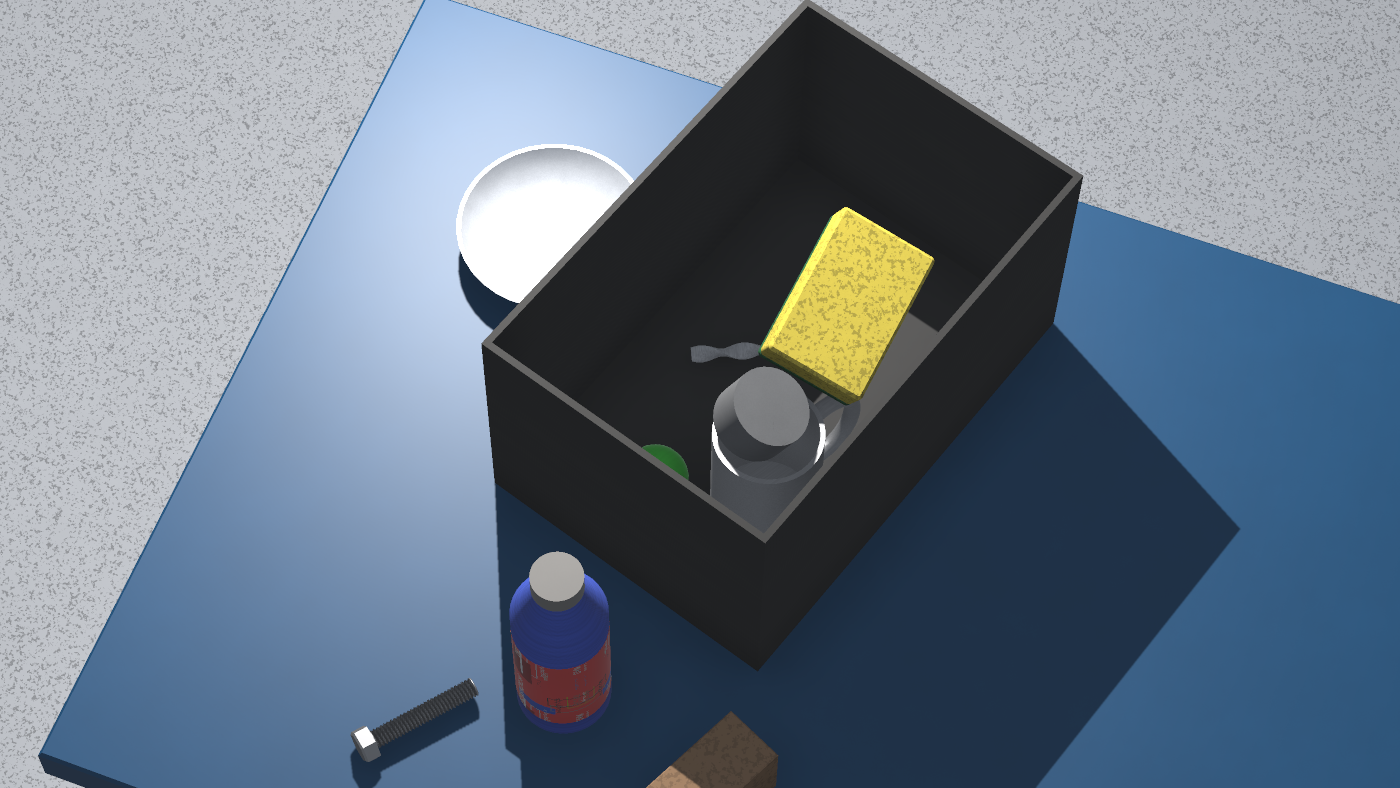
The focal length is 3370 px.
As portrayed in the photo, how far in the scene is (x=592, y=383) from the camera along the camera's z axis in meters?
2.061

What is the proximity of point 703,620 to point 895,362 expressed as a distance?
0.710ft

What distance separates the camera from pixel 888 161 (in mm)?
2067

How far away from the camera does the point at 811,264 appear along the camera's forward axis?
194.2cm

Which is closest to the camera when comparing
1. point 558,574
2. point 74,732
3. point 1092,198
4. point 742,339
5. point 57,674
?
point 558,574

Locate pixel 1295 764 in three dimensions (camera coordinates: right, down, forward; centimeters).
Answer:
(34.4, 21.4, 194.8)

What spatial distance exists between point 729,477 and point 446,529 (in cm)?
19.0

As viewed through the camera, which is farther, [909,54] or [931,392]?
[909,54]

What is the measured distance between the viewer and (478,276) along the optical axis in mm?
2073

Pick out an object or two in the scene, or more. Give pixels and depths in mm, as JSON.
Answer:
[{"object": "bolt", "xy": [410, 720], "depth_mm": 1941}, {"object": "bottle", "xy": [561, 645], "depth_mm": 1855}]

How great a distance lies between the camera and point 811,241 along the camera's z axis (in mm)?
2111

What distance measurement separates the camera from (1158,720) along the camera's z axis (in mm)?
1961

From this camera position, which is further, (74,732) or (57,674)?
(57,674)

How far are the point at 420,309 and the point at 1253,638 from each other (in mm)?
546

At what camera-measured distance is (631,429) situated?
204.6cm

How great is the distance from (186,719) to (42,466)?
108.0 centimetres

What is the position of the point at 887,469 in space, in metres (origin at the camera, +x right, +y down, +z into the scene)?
(0.109, 0.044, 1.954)

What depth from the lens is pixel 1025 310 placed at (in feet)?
6.593
